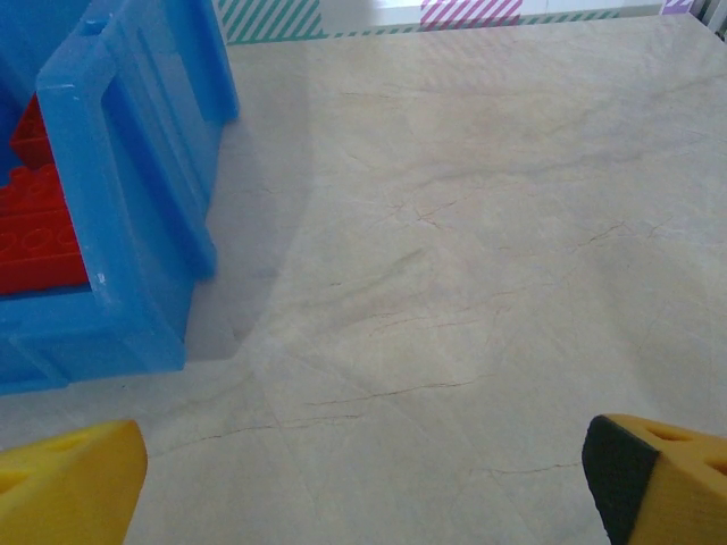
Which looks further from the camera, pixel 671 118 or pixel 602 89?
pixel 602 89

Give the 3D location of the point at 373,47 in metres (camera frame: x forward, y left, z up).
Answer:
(0.356, -0.012, 0.182)

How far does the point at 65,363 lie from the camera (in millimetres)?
145

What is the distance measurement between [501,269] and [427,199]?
5.8 centimetres

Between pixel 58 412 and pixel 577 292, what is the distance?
0.726 ft

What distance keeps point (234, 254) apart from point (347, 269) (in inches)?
2.26

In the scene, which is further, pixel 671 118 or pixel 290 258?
pixel 671 118

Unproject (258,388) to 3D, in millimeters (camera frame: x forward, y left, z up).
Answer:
(176, 39, -45)

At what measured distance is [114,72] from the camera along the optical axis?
0.420ft

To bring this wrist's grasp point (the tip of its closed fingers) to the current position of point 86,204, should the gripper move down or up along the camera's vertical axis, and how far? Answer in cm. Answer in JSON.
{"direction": "up", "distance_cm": 5.4}

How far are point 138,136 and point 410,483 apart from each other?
14.6 cm

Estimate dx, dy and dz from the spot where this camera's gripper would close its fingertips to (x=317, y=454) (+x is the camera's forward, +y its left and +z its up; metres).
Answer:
(0.066, 0.016, -0.029)

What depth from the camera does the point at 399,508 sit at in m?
0.15

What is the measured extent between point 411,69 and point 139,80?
0.23m

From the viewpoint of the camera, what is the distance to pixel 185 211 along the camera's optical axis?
17.7 cm

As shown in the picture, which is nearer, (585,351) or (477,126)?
(585,351)

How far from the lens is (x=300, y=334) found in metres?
0.19

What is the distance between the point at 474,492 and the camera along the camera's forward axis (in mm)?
148

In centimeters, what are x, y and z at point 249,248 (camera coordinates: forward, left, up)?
(22.4, 5.5, 1.3)

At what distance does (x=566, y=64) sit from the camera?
1.054 feet

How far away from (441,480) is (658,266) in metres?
0.14

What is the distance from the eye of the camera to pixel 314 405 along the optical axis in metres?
0.17

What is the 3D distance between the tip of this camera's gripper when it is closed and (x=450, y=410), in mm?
82

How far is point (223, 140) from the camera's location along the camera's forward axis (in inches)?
11.22

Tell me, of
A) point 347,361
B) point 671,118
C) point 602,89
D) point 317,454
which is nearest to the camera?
point 317,454

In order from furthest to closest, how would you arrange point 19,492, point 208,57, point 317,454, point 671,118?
point 671,118 → point 208,57 → point 317,454 → point 19,492

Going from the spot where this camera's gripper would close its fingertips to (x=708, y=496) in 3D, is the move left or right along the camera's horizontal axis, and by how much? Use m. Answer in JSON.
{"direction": "right", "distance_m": 0.048}
